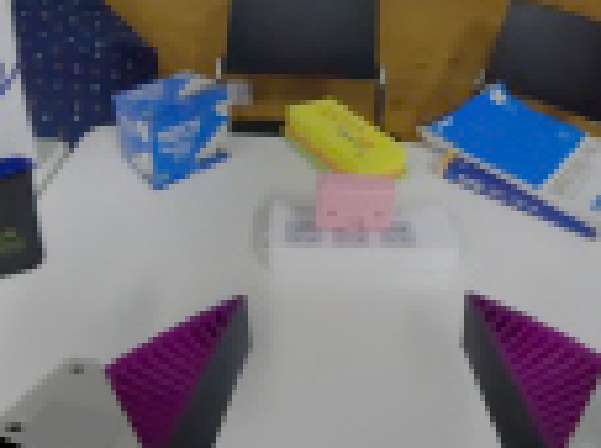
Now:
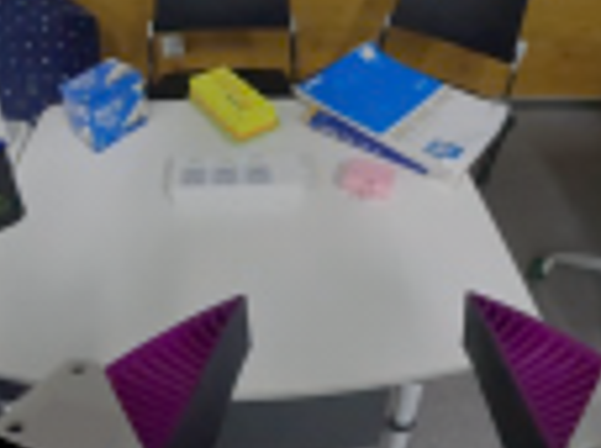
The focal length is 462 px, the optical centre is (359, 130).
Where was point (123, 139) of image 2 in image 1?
[194, 176]
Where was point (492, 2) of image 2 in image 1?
[594, 59]
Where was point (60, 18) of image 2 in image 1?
[116, 44]
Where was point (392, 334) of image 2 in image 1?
hidden
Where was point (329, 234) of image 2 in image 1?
hidden
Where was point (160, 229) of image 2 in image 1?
[251, 304]
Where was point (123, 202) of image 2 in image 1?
[194, 261]
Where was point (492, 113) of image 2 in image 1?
out of view
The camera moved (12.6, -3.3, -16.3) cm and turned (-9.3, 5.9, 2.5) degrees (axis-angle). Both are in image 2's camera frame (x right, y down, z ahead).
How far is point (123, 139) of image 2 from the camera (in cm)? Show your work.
In image 1: (194, 176)
Lens distortion: too large to triangulate
Estimated depth ≈ 65.3 cm
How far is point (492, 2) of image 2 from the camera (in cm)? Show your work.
In image 1: (594, 59)
Lens distortion: too large to triangulate
Estimated depth ≈ 144.7 cm
